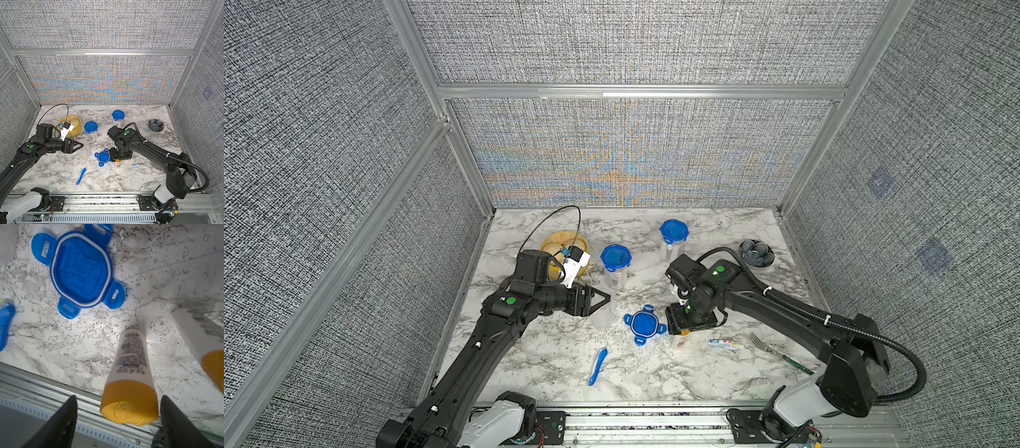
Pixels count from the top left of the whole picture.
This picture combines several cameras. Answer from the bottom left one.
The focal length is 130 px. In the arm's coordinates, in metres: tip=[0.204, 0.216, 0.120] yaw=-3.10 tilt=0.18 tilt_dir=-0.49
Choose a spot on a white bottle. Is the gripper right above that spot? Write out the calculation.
White bottle: at (129, 356)
Going straight down, the gripper lands at: (120, 403)
Offset right in the image ≈ 0.002 m
Offset up in the image ≈ 0.017 m
Image right, in the arm's axes = (cos(yaw), sin(yaw)) = (cos(-3.10), sin(-3.10)) = (-0.999, -0.042)
Image up, in the arm's axes = (-sin(yaw), cos(yaw)) = (0.042, -0.999)
Move = offset right × image right + offset up × image up = 0.002 × (-0.999, -0.042) + 0.017 × (0.042, -0.999) = (-0.001, -0.017) m
New position = tip + move = (0.204, 0.216) + (-0.001, -0.017) = (0.203, 0.199) m
Distance to move = √((-0.001)² + (-0.017)²) = 0.017 m
Lined up (within 0.02 m)? 0.017 < 0.02, so yes
